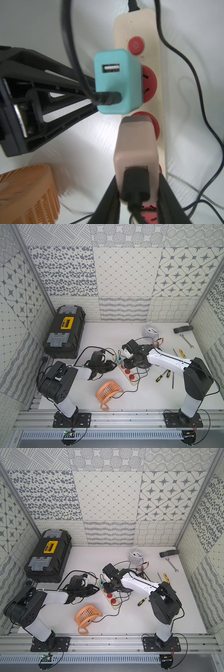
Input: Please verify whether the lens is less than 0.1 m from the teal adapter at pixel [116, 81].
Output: yes
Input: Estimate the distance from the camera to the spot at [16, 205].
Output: 0.149 m
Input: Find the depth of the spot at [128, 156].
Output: 0.071 m
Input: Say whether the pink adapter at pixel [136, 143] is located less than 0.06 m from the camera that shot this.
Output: no
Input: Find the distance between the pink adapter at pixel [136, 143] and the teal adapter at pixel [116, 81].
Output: 0.038 m
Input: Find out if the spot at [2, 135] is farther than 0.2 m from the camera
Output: no
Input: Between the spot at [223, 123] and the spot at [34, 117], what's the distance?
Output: 0.186 m
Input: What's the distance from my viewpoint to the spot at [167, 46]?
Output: 0.135 m
